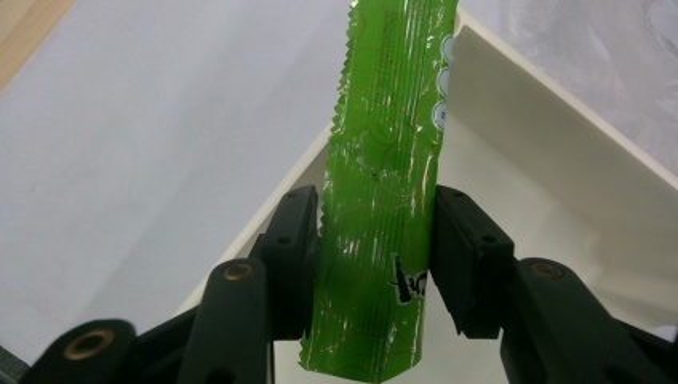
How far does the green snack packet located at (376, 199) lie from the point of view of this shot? 91 mm
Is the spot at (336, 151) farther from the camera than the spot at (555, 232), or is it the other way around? the spot at (555, 232)
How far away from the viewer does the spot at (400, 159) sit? 91 mm
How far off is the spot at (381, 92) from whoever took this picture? 93 mm
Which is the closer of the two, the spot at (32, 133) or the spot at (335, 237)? the spot at (335, 237)
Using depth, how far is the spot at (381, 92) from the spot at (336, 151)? 20 mm
